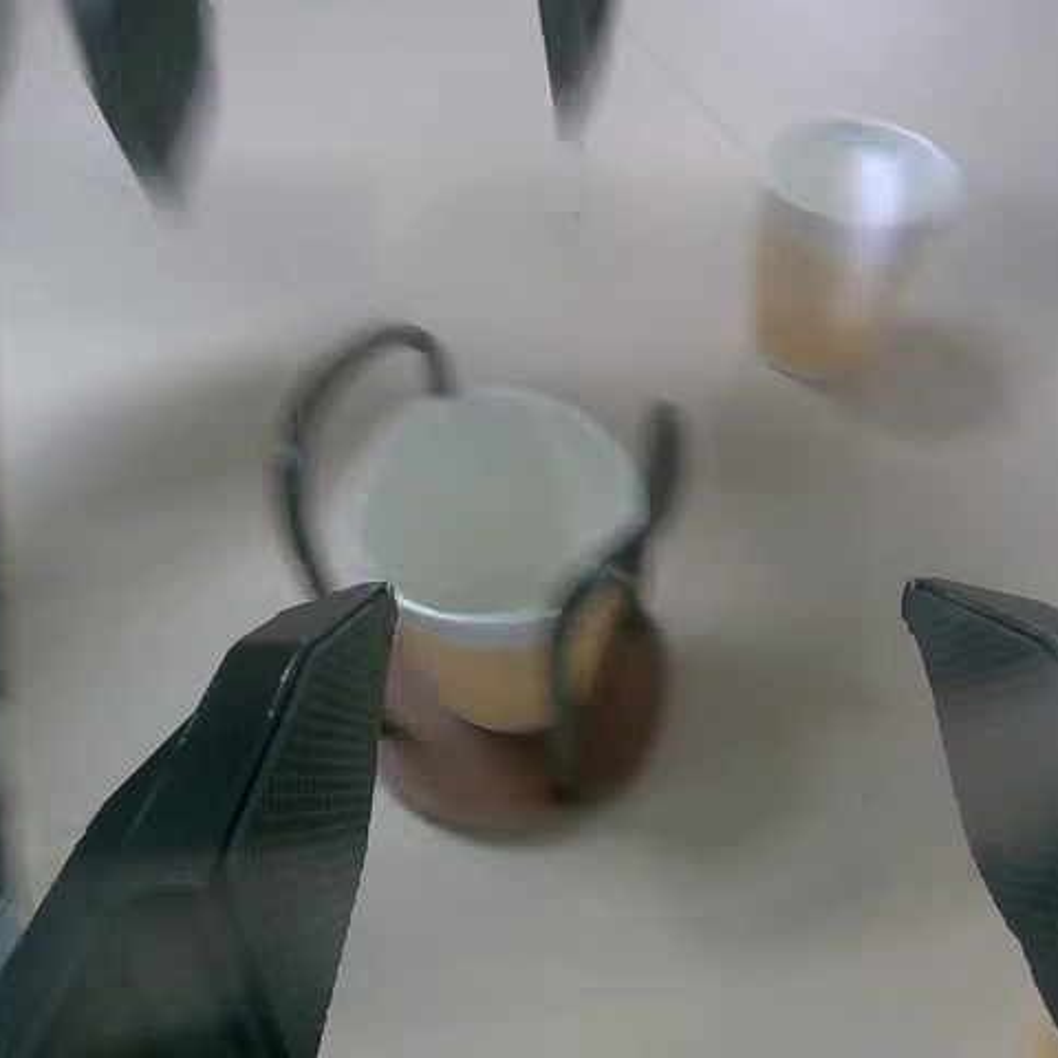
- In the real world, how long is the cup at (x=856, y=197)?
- 10.3 cm
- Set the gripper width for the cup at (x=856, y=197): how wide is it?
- 6.2 cm
